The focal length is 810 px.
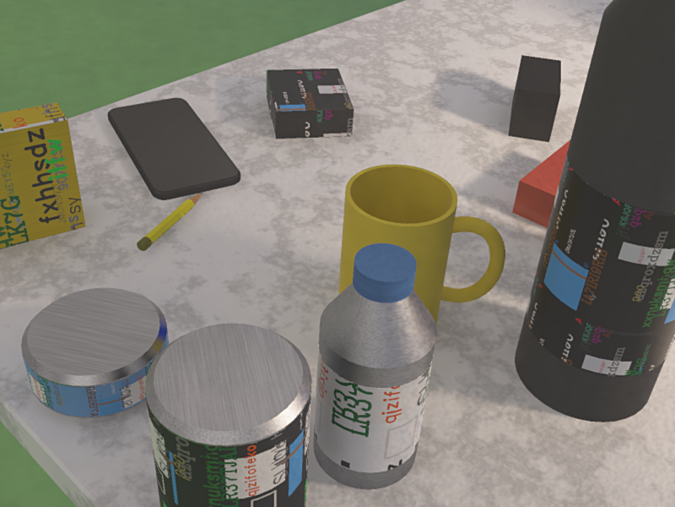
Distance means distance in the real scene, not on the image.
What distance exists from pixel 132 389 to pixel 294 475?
0.14 metres

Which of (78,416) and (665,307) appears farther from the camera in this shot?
(78,416)

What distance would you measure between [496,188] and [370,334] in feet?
1.15

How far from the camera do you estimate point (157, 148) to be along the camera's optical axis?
70.8cm

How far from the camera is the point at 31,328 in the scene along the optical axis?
0.48 m

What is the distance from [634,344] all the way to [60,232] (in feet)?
1.36

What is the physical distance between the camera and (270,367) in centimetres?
36.5

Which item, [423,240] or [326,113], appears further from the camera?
[326,113]

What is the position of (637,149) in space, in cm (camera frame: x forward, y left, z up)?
(38.8, -14.4, 5.0)

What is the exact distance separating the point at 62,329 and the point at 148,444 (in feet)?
0.29

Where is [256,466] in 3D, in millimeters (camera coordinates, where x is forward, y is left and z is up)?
(347, 35, -91)

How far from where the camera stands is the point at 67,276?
578mm

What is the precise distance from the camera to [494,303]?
0.58m

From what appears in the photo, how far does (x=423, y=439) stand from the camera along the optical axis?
0.48m

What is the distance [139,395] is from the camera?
478mm

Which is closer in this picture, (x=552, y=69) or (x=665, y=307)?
(x=665, y=307)

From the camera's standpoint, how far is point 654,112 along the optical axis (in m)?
0.38
